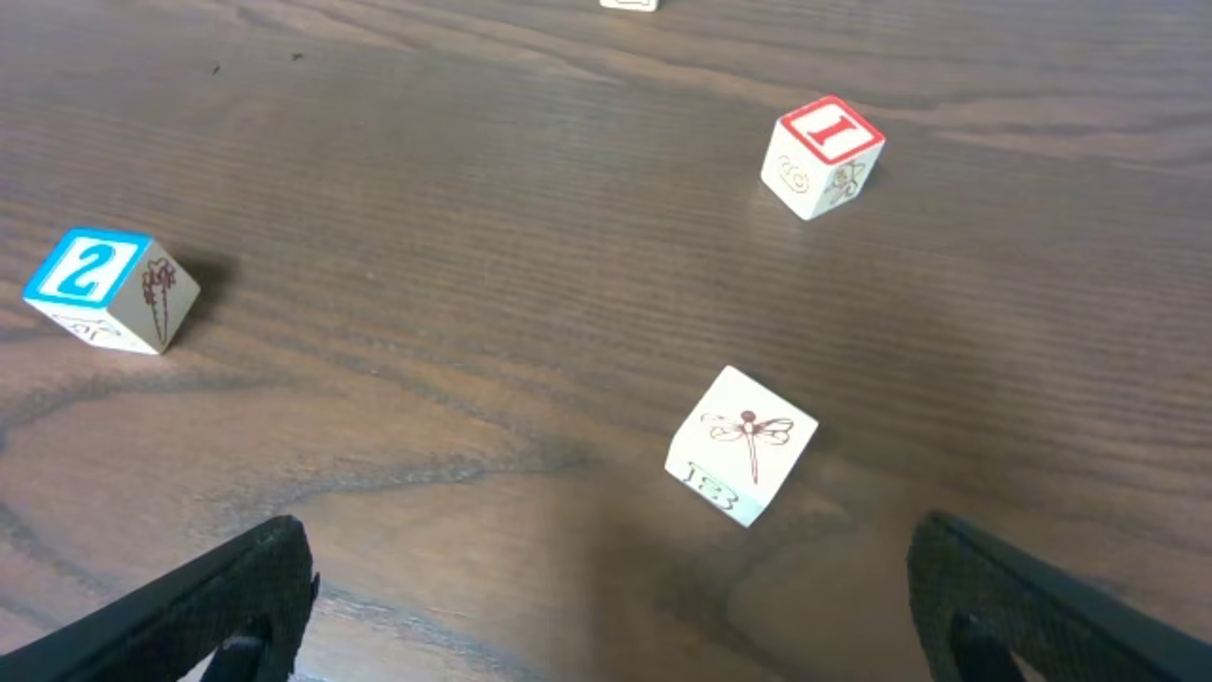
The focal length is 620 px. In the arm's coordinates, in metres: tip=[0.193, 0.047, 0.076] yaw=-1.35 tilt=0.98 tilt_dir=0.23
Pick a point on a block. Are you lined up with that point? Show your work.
Block: at (110, 287)
Going straight down, the gripper lands at: (602, 633)
Error right in the image ≈ -0.156 m
Error up in the image ≈ 0.094 m
Image right, in the arm's axes = (cos(yaw), sin(yaw)) = (cos(-1.35), sin(-1.35)) = (0.219, -0.976)
Image up, in the arm's axes = (-sin(yaw), cos(yaw)) = (0.976, 0.219)
Move = error right × image right + error up × image up = -0.156 × (0.219, -0.976) + 0.094 × (0.976, 0.219) = (0.058, 0.173) m
New position = tip + move = (0.193, 0.047) + (0.058, 0.173) = (0.251, 0.220) m
Length of the move = √(0.058² + 0.173²) = 0.182 m
Lined up (within 0.02 m)? 0.182 ≥ 0.02, so no
